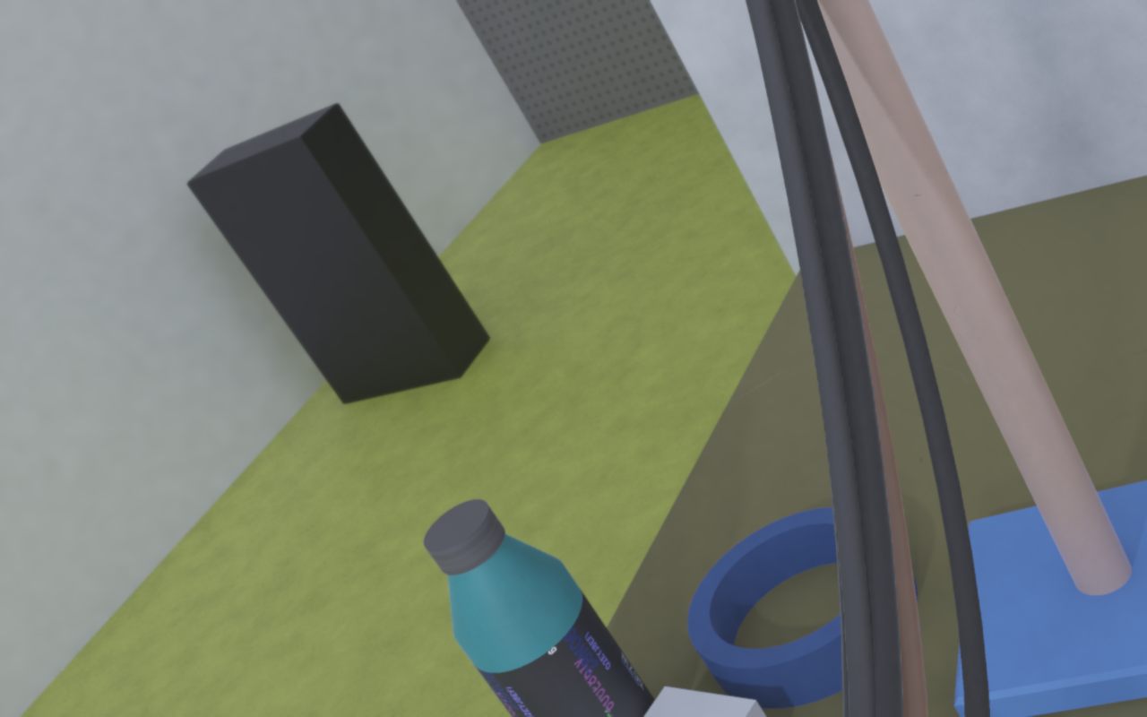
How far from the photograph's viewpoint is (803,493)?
0.724 meters

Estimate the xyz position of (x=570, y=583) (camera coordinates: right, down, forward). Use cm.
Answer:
(-0.1, 9.0, 58.7)

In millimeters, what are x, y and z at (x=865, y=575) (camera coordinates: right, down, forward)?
(66, 49, 331)

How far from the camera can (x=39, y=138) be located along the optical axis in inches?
117.58

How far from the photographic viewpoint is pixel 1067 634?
535mm

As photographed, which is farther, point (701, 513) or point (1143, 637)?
point (701, 513)

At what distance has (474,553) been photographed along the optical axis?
56.6cm

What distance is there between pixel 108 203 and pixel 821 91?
2.501 metres

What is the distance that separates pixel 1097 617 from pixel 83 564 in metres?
2.687

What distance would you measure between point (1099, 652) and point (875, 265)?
396 mm

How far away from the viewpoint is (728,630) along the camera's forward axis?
654mm

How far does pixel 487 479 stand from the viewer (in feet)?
8.529

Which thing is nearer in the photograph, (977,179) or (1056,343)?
(1056,343)

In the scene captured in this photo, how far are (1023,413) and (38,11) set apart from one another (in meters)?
2.911

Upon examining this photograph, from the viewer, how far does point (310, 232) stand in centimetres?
296.0

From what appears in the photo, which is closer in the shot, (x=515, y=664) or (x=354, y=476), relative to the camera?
(x=515, y=664)

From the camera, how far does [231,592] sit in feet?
9.052
